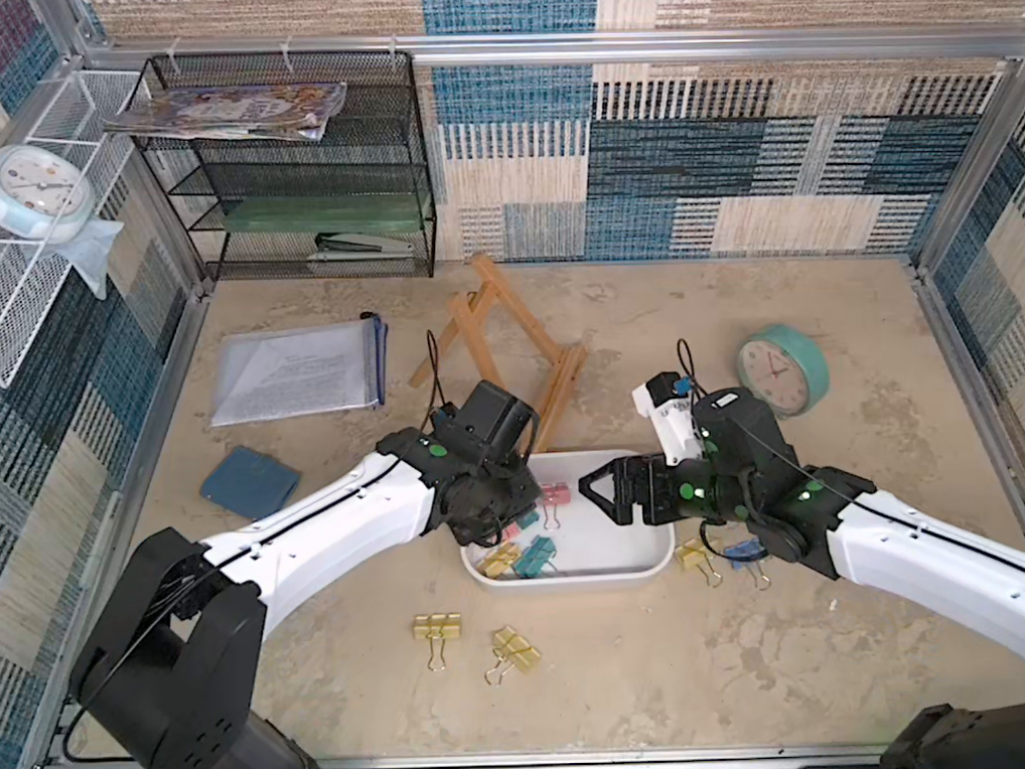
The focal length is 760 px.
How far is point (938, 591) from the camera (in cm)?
52.9
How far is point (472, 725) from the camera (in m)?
0.803
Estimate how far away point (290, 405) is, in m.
1.054
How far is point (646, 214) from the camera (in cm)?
119.6
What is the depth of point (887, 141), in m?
1.099
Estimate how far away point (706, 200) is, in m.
1.179
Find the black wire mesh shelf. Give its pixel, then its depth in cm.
(356, 198), 115.0 cm
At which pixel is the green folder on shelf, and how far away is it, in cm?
(367, 214), 102.4 cm
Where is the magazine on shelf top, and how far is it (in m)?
(218, 111), 0.891 m
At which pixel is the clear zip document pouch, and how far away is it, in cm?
(339, 365), 108.9 cm
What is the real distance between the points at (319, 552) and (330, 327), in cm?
69.5
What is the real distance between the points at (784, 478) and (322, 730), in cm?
55.0
